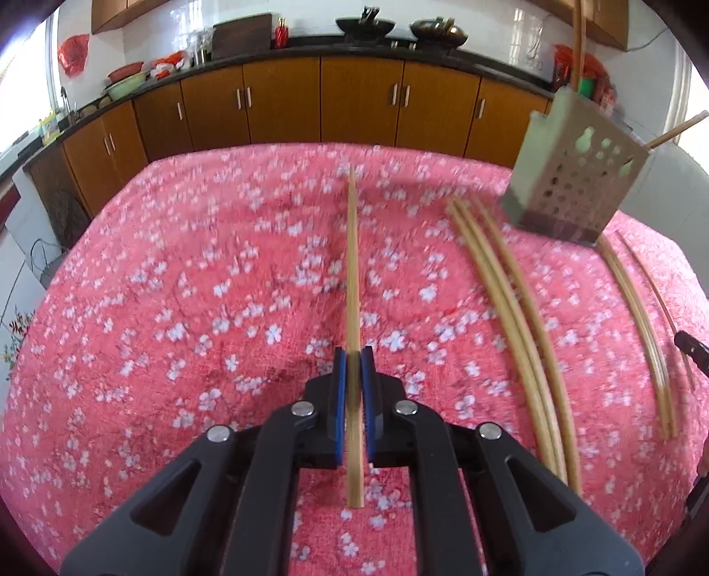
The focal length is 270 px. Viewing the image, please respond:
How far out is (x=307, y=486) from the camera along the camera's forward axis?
0.092 metres

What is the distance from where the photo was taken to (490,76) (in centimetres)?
85.8

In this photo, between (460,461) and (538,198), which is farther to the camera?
(538,198)

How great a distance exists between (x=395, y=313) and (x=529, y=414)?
9.8 centimetres

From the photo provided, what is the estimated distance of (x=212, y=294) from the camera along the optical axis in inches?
5.96

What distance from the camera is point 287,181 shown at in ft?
0.776

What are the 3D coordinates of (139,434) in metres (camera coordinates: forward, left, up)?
(0.092, 0.110, -0.075)

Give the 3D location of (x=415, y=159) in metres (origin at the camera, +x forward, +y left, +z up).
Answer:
(0.284, -0.073, 0.150)

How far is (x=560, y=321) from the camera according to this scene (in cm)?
15.0

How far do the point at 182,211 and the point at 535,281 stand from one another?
30.3 cm

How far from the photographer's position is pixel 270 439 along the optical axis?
60 millimetres

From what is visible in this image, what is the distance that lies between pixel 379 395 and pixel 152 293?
162 millimetres

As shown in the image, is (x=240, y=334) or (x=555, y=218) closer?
(x=240, y=334)

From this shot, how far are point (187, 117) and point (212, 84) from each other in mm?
247

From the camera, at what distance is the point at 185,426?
10.1 cm

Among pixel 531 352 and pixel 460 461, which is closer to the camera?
pixel 460 461

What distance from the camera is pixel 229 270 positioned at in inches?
6.47
